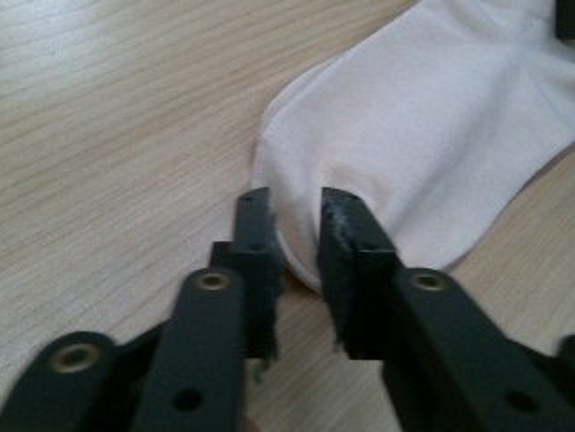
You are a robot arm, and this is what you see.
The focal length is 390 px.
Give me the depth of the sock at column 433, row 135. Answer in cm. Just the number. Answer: 13.3
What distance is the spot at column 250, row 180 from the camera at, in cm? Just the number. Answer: 12.2
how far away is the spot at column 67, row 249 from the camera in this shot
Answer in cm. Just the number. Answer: 10.1
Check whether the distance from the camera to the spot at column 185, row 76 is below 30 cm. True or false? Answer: True.
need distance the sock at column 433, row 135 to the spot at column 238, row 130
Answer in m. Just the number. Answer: 0.066
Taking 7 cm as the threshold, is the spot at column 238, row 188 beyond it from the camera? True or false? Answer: True.
